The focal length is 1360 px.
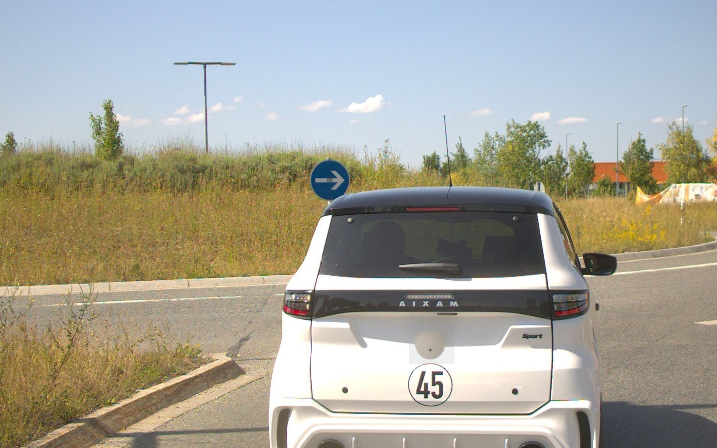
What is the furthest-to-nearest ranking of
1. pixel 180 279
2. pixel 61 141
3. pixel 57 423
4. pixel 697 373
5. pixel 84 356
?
pixel 61 141 > pixel 180 279 > pixel 697 373 > pixel 84 356 > pixel 57 423

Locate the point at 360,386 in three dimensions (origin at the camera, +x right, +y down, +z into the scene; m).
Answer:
(0.01, 0.71, 5.97)

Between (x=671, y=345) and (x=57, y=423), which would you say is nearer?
(x=57, y=423)

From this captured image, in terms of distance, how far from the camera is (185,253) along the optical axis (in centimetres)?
2051

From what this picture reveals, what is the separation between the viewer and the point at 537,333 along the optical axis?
231 inches

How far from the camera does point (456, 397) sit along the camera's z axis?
19.2ft

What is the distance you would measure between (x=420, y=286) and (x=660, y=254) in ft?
54.9

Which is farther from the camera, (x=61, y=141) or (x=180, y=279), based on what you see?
(x=61, y=141)

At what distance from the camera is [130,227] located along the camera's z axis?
2127 centimetres

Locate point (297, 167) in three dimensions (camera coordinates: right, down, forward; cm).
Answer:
(-119, -110, 2663)

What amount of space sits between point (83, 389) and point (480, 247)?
137 inches

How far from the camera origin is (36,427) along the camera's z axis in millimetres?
7558

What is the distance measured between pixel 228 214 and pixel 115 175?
3.19 meters

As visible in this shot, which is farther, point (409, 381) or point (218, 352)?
point (218, 352)

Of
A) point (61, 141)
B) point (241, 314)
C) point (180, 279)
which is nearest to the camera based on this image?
point (241, 314)

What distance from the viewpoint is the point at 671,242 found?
77.4ft

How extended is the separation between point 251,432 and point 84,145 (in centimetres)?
2106

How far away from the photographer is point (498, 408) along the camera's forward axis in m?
5.83

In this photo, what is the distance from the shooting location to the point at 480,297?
5901 mm

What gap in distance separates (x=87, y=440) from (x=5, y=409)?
565 mm

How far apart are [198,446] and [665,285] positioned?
411 inches

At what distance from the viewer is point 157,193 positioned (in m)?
23.2

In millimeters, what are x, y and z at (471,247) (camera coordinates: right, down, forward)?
(499, 104, 6022)
